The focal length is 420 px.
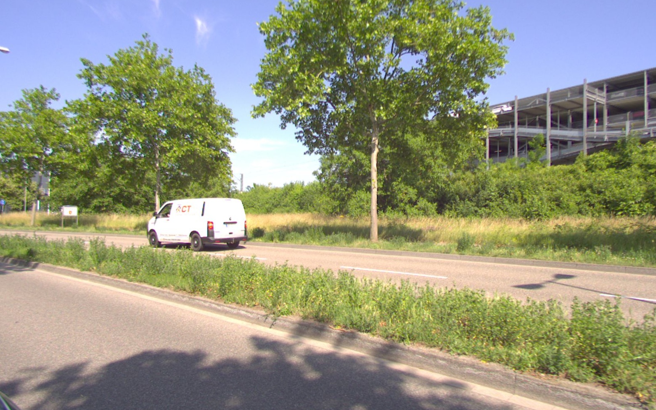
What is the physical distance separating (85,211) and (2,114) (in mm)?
14891

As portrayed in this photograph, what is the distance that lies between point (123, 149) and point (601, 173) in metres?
33.7

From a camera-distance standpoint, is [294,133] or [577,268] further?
[294,133]

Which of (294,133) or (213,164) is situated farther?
(213,164)

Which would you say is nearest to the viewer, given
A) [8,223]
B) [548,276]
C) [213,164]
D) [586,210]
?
[548,276]

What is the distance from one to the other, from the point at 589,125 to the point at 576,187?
40.7m

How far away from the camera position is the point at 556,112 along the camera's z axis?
6626cm

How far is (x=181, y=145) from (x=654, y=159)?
32.8 metres

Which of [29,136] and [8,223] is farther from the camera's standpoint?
[8,223]

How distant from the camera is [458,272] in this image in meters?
9.81

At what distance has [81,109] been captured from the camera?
77.7 ft

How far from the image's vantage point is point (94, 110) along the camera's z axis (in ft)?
78.2

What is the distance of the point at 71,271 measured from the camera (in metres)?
9.82

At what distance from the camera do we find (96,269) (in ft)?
31.4

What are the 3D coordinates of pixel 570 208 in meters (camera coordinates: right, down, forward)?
(16.59, 0.22, 28.08)

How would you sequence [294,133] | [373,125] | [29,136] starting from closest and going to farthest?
[373,125], [294,133], [29,136]

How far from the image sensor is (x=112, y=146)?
2700 cm

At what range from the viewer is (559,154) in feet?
216

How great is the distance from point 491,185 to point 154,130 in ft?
89.4

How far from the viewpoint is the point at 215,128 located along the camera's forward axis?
25279mm

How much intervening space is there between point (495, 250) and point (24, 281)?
11960mm

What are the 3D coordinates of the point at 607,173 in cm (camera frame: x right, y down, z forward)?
(1989, -222, 2910)

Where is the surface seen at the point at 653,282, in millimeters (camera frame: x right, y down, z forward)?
(6326, 1468, 7914)
